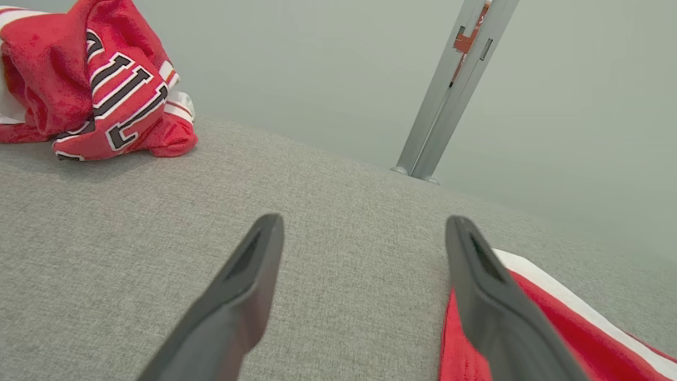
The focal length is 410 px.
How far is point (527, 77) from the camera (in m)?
0.68
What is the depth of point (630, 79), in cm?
66.6
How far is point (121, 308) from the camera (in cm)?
20.4
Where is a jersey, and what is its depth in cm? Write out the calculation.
Location: (77, 78)
Endpoints: (45, 12), (73, 158)
Size in the image = √((73 − 45)² + (158 − 12)²) = 149 px
Real size ≈ 9.2 cm
Depth = focal length × real size / size in the image = 410 × 9.2 / 149 = 25.3 cm
